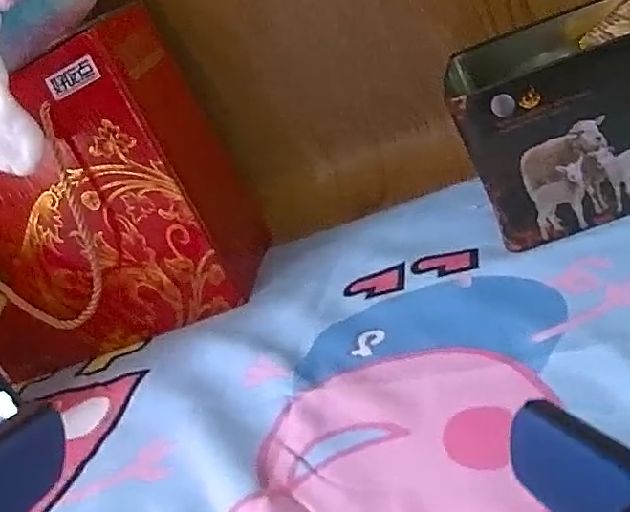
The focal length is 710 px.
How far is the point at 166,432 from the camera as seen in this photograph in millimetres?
334

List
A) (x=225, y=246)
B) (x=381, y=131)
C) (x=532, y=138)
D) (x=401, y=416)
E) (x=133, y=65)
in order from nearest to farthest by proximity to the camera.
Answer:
(x=401, y=416), (x=532, y=138), (x=133, y=65), (x=225, y=246), (x=381, y=131)

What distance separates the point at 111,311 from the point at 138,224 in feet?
0.23

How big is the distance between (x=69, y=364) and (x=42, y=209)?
0.393ft

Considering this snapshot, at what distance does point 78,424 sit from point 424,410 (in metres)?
0.22

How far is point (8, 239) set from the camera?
1.429ft

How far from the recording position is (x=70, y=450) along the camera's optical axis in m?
0.36

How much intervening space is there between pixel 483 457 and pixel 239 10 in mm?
352

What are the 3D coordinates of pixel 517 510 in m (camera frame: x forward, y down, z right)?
(0.203, 0.078, 0.063)

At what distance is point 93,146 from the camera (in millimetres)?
402

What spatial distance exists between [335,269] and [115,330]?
0.521 ft

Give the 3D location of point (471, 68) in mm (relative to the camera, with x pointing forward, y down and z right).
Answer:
(418, -114, 96)

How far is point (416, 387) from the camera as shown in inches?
11.08

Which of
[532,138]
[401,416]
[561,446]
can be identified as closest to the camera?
[561,446]

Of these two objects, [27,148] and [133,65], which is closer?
[27,148]

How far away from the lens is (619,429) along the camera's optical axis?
8.24 inches

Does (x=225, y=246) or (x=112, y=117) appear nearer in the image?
(x=112, y=117)

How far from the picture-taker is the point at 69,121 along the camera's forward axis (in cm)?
39.6

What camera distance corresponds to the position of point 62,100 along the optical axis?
39.0cm

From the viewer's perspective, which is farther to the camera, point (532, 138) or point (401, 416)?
point (532, 138)

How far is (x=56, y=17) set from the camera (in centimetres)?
38.2

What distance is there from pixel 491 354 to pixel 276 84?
0.929 feet

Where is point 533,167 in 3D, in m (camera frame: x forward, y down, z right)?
(0.319, -0.041, 0.102)
